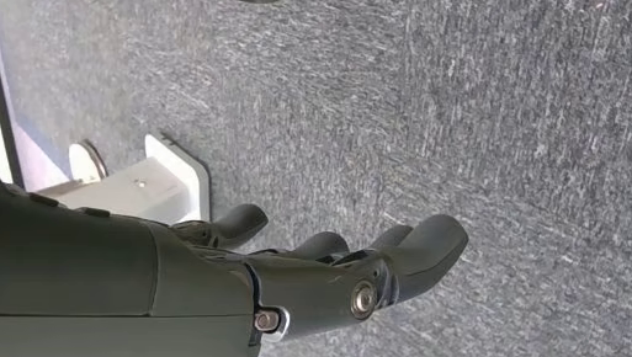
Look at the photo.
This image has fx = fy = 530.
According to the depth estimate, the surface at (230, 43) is 111.6 cm from the camera.
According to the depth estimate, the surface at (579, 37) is 59.3 cm from the camera.
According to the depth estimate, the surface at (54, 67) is 209.0 cm from the camera.
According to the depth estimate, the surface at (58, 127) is 229.8 cm from the camera.
